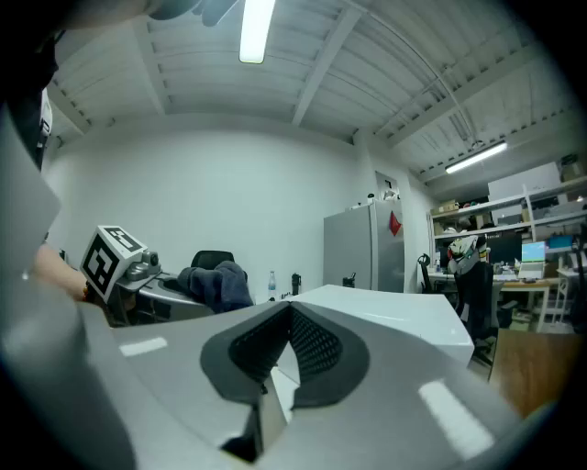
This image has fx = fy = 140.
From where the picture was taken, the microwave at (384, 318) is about 247 millimetres away.
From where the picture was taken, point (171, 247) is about 966 millimetres away.
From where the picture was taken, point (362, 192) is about 1605 millimetres away.
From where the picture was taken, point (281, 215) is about 1298 millimetres away.
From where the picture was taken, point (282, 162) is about 1372 millimetres away.
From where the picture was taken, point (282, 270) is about 1241 millimetres away.
